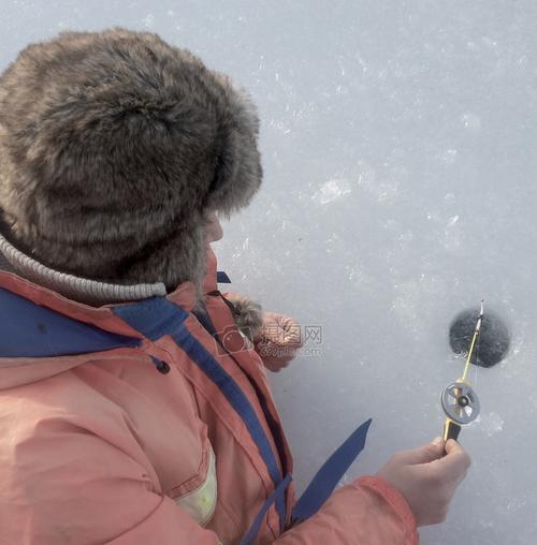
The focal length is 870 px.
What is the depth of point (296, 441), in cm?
157.8
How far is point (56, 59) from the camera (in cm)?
99.4
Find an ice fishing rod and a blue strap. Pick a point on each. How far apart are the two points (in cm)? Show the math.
Ice fishing rod: at (462, 393), depth ≈ 134.3 cm
Blue strap: at (235, 403), depth ≈ 126.9 cm
Gap across the image ≈ 34.5 cm
Depth gap = 134.3 − 126.9 = 7.4 cm
Total distance = √(gap across the image² + depth gap²) = √(34.5² + 7.4²) = 35.3 cm
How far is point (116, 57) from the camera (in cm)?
98.6
